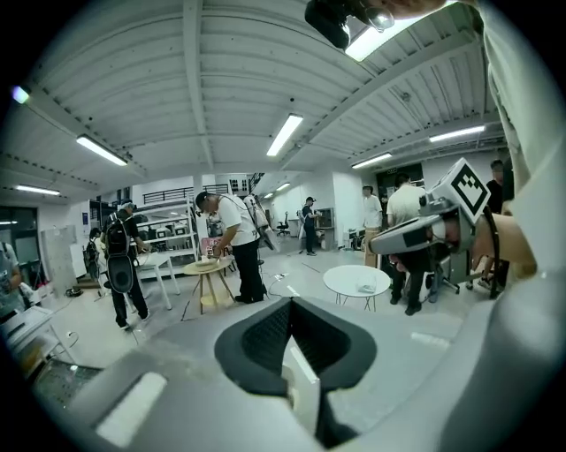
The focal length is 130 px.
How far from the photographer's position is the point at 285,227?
507.5 centimetres

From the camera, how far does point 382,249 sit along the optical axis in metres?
0.17

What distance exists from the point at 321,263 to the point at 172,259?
170.96 inches

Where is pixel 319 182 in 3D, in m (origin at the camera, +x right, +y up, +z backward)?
(1.043, 1.381, -3.808)

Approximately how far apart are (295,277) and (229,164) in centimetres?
322.9

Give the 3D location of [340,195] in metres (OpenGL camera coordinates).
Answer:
(1.517, 0.903, -3.461)

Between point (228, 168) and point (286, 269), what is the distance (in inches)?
116.25

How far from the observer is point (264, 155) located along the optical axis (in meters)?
3.14

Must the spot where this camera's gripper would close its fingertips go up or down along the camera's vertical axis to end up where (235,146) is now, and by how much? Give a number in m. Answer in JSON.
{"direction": "up", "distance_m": 1.818}

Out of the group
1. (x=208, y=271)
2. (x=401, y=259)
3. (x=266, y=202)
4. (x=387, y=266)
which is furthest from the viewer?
(x=266, y=202)

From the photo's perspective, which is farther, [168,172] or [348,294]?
[168,172]

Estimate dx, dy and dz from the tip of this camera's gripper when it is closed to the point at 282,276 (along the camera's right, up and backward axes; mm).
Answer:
(-51, -869, -2328)

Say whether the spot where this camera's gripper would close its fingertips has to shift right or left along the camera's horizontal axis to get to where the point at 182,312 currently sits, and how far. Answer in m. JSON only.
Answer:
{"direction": "left", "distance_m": 1.441}

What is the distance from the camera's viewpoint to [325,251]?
11.928 ft

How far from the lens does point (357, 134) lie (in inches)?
87.51

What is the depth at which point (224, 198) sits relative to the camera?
1309 millimetres

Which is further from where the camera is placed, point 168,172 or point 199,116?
point 168,172

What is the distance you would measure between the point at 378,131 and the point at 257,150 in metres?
2.65

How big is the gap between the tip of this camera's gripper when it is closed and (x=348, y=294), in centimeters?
79.9

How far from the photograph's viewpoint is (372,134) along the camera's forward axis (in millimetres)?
2159

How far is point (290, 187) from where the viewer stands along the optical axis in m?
5.01

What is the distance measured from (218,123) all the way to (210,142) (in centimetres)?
60.2

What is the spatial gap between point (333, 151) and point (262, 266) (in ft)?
10.66

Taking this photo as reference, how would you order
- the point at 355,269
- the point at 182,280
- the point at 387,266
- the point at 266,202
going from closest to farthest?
the point at 355,269, the point at 387,266, the point at 182,280, the point at 266,202

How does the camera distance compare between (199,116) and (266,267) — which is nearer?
(199,116)

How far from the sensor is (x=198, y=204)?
1.33 metres

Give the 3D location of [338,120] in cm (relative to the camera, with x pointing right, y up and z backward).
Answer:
(83.3, 168.9, -166.6)
